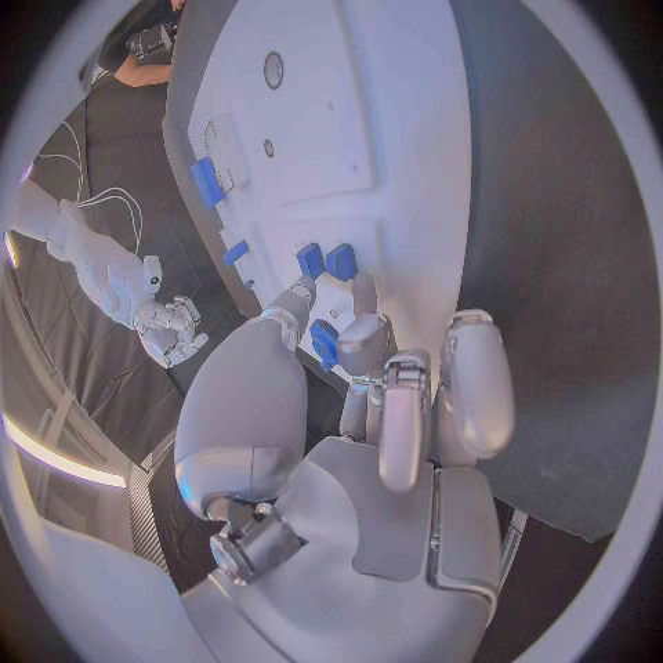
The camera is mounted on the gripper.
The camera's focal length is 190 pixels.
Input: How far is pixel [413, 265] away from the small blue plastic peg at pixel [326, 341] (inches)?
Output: 5.7 inches
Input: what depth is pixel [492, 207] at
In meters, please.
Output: 0.063 meters
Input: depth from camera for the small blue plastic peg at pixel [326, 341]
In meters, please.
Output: 0.233 meters
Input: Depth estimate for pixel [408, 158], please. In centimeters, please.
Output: 7.4 centimeters
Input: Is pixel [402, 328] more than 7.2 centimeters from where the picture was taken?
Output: yes
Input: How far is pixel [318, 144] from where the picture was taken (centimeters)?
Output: 9.3 centimeters
